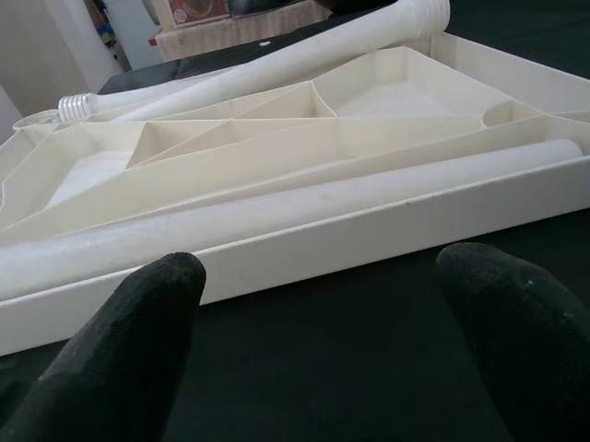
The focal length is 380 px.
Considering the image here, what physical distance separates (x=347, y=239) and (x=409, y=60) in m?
0.270

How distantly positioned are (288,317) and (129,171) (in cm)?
16.9

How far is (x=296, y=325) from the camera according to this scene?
6.90 inches

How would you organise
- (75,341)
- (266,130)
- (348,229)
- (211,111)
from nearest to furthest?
1. (75,341)
2. (348,229)
3. (266,130)
4. (211,111)

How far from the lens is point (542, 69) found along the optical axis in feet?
0.925

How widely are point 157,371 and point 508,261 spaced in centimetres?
7.4

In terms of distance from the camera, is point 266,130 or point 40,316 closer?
point 40,316

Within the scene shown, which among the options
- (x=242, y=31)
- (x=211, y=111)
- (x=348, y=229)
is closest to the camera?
(x=348, y=229)

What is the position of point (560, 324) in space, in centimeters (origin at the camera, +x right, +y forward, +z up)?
(4.3, 6.3, -1.8)

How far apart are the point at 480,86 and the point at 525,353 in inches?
10.10

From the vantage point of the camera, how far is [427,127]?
9.44 inches

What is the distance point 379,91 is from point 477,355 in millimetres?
331

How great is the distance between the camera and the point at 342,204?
0.186 metres

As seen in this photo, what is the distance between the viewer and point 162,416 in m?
0.073

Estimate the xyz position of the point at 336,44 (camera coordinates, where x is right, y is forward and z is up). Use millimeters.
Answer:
(36, 366, 167)

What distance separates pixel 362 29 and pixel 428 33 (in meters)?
0.063

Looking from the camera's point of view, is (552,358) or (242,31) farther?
(242,31)

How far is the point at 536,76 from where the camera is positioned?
0.288m

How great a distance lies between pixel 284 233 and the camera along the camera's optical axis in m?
0.172

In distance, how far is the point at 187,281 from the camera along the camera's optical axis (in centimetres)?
8.5

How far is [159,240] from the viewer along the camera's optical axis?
7.41 inches

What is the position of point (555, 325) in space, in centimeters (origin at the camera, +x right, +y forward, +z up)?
(4.3, 6.4, -1.8)

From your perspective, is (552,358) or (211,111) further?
(211,111)
